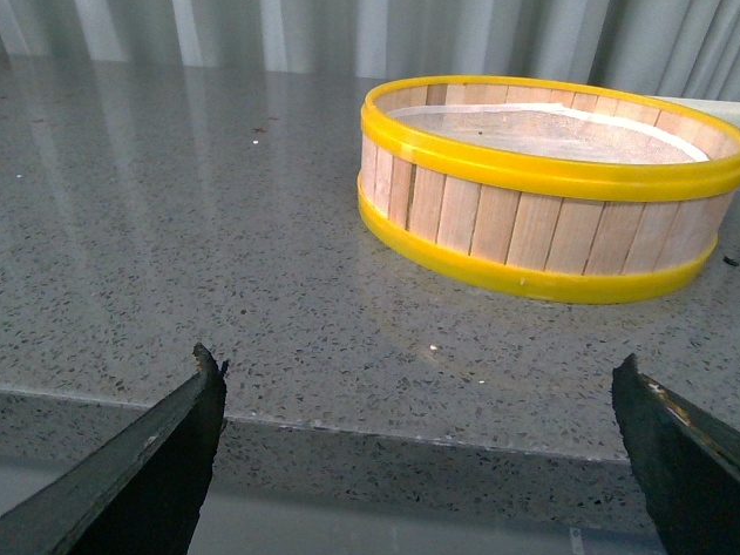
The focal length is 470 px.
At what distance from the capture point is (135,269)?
23.3 centimetres

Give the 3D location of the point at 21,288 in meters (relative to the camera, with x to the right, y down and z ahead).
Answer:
(-0.162, 0.005, 0.216)

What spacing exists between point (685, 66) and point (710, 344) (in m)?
0.667

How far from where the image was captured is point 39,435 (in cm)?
17.4

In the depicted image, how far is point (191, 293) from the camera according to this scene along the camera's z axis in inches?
8.56

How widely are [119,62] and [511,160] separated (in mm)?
806

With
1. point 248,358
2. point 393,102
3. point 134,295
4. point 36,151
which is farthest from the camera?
point 36,151

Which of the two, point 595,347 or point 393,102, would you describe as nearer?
point 595,347

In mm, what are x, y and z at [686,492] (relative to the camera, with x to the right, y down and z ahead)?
(54, 37, 79)

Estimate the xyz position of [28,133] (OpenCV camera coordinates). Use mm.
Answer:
(-308, -130, 420)

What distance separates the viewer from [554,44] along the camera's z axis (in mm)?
691

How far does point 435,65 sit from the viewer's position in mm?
736

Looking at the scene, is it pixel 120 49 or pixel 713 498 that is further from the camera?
pixel 120 49

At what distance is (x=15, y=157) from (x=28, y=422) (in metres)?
0.287

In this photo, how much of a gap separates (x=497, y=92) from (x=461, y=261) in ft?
0.698

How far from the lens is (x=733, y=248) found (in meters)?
0.283

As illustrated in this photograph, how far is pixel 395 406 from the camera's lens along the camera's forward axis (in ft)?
0.542

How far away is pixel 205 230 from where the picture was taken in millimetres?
272

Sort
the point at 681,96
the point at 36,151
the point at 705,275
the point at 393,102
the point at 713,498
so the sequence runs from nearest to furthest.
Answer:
the point at 713,498
the point at 705,275
the point at 393,102
the point at 36,151
the point at 681,96

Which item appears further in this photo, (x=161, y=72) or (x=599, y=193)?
(x=161, y=72)

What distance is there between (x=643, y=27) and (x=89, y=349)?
2.607 ft

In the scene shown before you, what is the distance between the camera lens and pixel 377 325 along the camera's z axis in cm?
20.4

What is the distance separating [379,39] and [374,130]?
0.536 m
